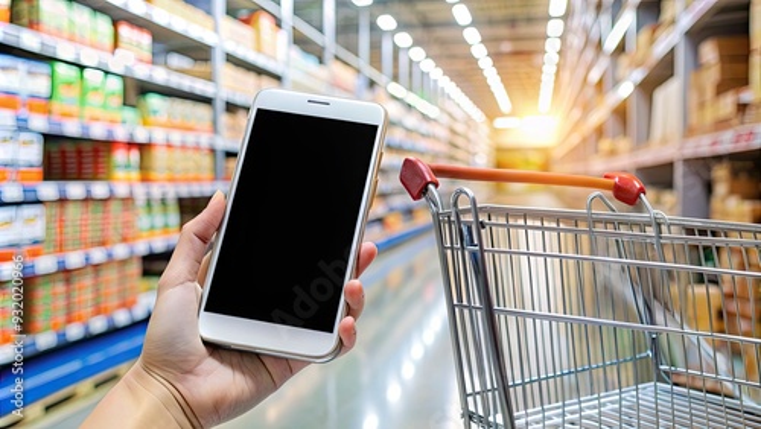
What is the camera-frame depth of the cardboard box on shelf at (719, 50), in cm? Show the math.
Edge pixels: (697, 53), (749, 44)
True size across the line of sight: about 18.5 cm
Apparent size = sqrt((749 - 697)^2 + (53 - 44)^2) = 53 px
Focal length: about 620 px
Depth = focal length * true size / apparent size = 620 * 18.5 / 53 = 216.4 cm
